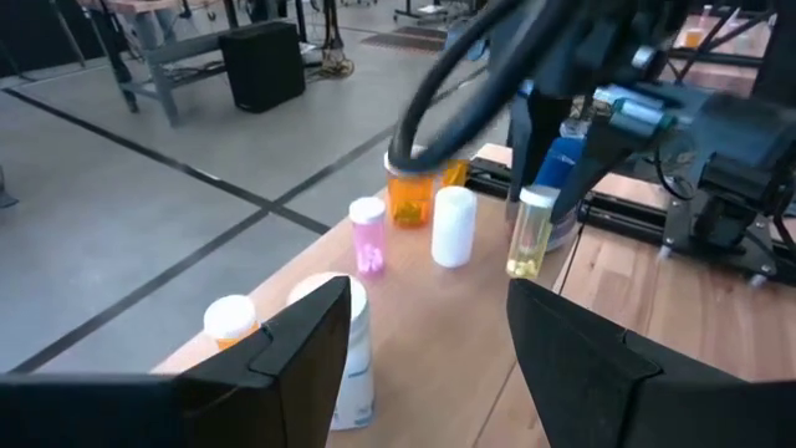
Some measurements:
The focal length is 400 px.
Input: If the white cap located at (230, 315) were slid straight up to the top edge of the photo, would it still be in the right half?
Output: No
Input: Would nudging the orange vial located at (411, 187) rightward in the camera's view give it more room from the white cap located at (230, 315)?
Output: Yes
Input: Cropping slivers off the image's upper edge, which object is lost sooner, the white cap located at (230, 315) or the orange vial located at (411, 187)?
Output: The orange vial
